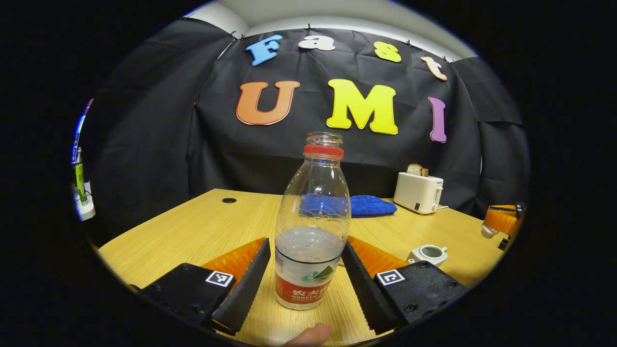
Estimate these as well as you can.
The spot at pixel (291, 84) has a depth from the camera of 24.3 in.
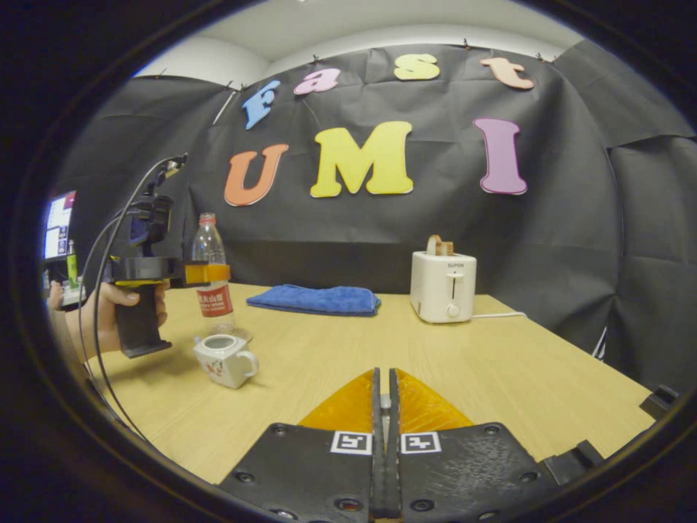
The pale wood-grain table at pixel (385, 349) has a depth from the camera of 14.4 in.
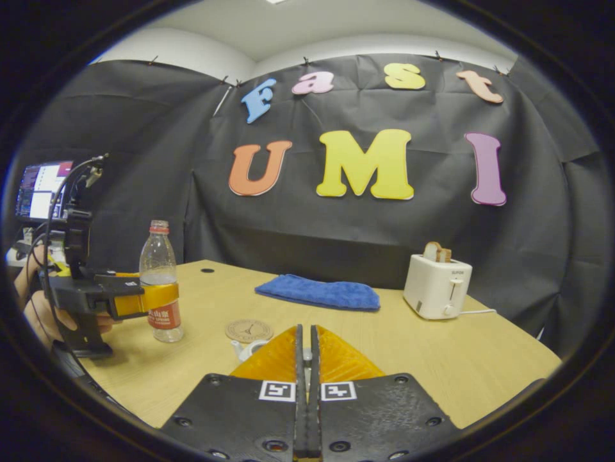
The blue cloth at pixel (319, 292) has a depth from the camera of 22.2 in.
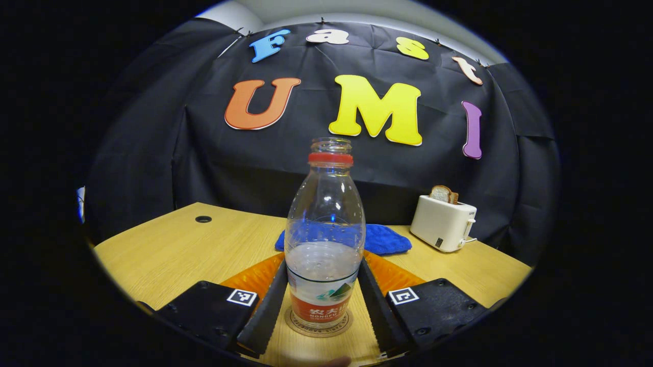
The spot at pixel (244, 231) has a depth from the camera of 15.0 in.
